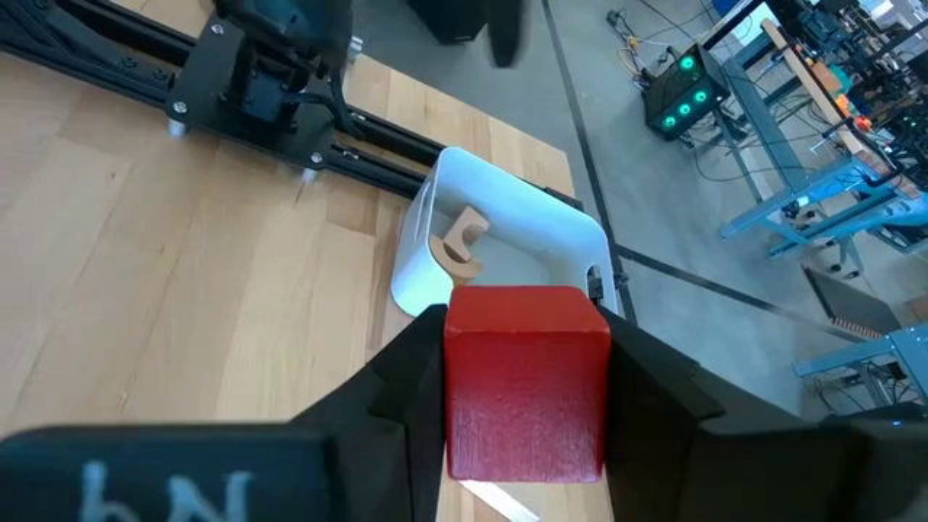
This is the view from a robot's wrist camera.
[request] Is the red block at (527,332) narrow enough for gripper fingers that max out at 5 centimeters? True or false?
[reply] true
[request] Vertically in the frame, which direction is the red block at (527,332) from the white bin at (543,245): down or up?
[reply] down
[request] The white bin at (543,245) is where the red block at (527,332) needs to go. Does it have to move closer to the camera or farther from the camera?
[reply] farther
